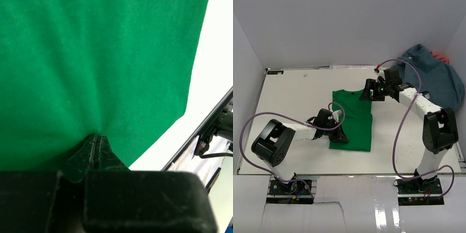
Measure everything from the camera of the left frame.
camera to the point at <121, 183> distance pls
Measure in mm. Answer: About 33 millimeters.
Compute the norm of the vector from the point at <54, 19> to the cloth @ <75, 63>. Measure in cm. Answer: About 2.5 centimeters.
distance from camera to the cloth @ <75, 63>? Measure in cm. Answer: About 10.7 centimeters.
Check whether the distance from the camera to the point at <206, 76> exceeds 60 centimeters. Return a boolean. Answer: False
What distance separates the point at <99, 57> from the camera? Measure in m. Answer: About 0.120 meters.
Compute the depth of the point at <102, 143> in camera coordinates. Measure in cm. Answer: About 12.4 centimeters.
